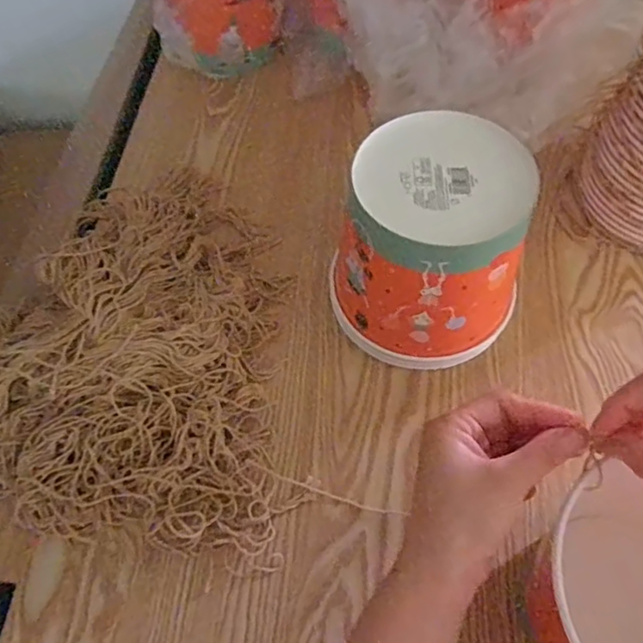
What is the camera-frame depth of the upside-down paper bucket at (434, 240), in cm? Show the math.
Edges: (434, 110), (434, 369)
True size across the line of sight: about 20.8 cm
Size in pixels = 369 - 110 = 259 px
Focal length: about 590 px
Depth = focal length * true size / size in pixels = 590 * 20.8 / 259 = 47.4 cm
